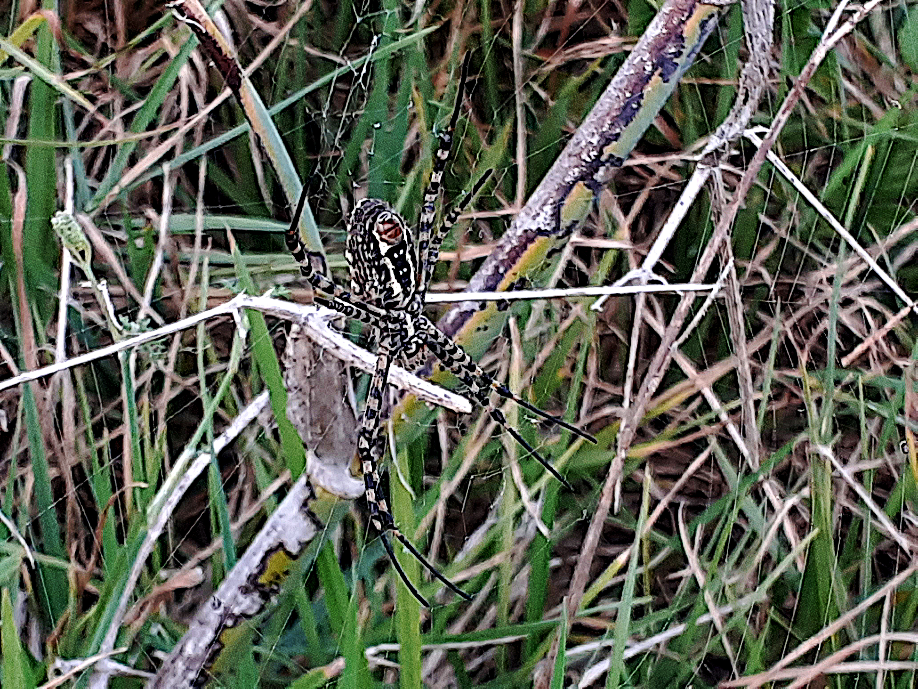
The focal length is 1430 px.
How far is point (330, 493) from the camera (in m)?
0.176
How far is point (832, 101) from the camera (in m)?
0.229
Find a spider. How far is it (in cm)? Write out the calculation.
Pixel: (405, 320)
Opposite edges: (428, 604), (464, 62)
Size in the image = sqrt((464 - 428)^2 + (604 - 62)^2) = 543 px
Physical size: about 6.9 cm
Depth = focal length * physical size / size in the image = 1430 * 6.9 / 543 = 18.2 cm
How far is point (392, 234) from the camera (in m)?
0.178
